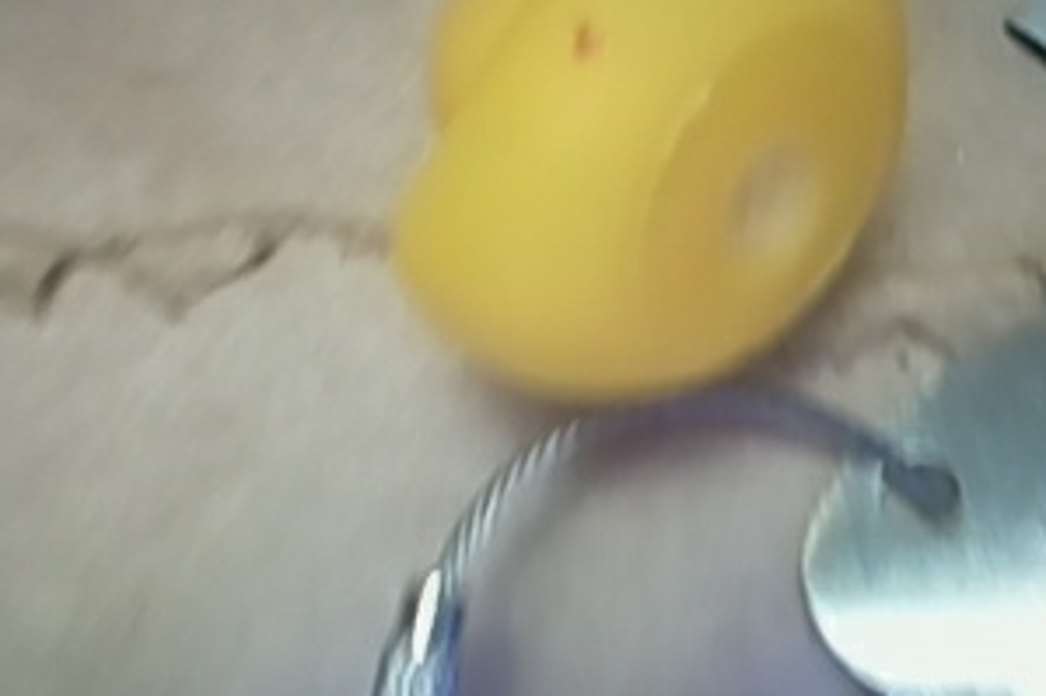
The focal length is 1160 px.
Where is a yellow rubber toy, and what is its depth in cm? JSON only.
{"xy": [669, 78], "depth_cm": 5.8}
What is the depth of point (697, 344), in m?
0.067
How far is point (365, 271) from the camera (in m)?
0.083
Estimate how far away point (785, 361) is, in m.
0.084
